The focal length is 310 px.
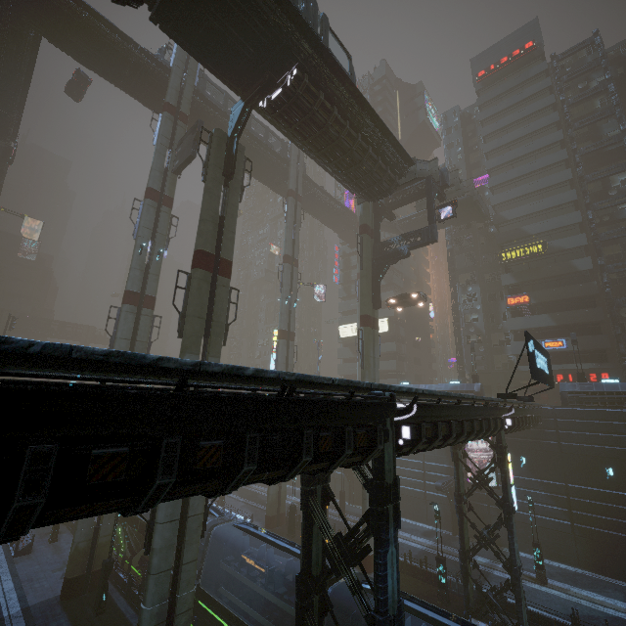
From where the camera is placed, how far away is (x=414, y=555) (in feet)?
83.5

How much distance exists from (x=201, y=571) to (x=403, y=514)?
2447 cm

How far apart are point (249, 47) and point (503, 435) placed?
2580cm

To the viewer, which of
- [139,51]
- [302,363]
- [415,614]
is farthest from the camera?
[302,363]

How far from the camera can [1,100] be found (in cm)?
3309

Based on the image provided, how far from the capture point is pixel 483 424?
14.4 metres

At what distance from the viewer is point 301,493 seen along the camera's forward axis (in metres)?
9.96

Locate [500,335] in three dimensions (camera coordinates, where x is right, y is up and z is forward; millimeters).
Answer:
(25471, -3126, 42562)

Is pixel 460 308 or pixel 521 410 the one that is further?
pixel 460 308

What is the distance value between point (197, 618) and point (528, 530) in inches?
1057

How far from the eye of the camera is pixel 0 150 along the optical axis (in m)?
39.8

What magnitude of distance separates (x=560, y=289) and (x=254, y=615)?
42247 mm

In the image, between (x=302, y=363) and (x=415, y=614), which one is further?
(x=302, y=363)

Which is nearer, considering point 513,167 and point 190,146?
point 190,146

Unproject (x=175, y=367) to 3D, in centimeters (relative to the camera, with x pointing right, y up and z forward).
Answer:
(-152, -60, 346)

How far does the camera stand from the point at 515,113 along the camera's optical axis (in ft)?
147

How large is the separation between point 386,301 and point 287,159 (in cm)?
2294

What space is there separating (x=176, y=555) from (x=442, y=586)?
1639cm

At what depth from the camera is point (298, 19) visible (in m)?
15.6

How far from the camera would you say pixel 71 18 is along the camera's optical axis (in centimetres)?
2562

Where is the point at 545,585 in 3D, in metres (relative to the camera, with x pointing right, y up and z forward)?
(16.10, -18.87, 21.69)

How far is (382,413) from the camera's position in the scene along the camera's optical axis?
7.99m

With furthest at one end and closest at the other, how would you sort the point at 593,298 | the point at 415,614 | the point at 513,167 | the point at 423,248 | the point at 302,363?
the point at 302,363, the point at 423,248, the point at 513,167, the point at 593,298, the point at 415,614
